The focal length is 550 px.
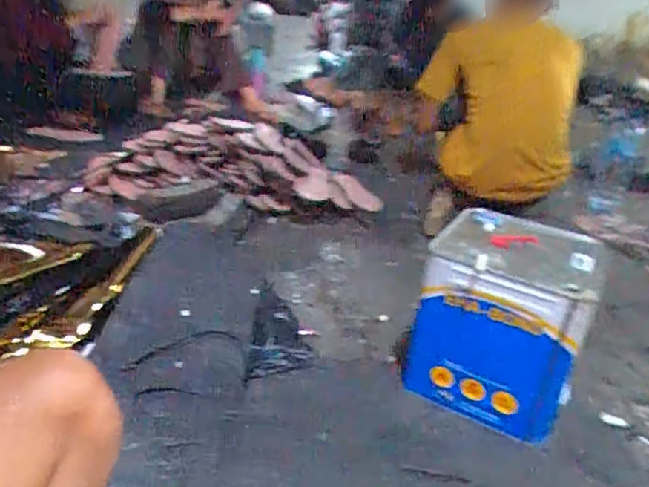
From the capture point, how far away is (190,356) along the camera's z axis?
35.35 inches

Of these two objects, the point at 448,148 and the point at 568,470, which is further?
the point at 448,148

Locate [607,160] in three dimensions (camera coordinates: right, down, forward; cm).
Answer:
(85.4, -25.0, 164.9)

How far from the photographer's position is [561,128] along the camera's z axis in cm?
161.0

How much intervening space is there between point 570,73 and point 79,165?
135.3cm

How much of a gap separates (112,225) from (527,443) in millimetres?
1007

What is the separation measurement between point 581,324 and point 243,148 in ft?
3.354

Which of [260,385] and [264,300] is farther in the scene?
[264,300]

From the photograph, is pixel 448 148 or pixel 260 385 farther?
pixel 448 148

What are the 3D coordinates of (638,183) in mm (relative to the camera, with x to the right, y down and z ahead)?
(929, -176, 1611)

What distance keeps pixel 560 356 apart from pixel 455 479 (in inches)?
8.92

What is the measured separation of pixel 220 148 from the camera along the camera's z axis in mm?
1506

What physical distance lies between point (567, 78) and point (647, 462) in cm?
96.7

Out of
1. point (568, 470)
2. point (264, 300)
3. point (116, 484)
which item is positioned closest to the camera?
point (116, 484)

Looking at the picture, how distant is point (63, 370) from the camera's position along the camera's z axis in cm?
43.0

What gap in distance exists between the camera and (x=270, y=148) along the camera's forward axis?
1.552m

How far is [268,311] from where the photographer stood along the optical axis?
104.5 centimetres

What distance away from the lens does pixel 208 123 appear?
1622 millimetres

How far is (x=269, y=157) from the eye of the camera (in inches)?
60.62

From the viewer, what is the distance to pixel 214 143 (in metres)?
1.498

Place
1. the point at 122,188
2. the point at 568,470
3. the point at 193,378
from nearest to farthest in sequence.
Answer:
the point at 568,470 < the point at 193,378 < the point at 122,188

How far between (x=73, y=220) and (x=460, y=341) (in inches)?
38.22

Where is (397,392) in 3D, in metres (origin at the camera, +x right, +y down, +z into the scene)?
(0.121, 0.245, 0.898)
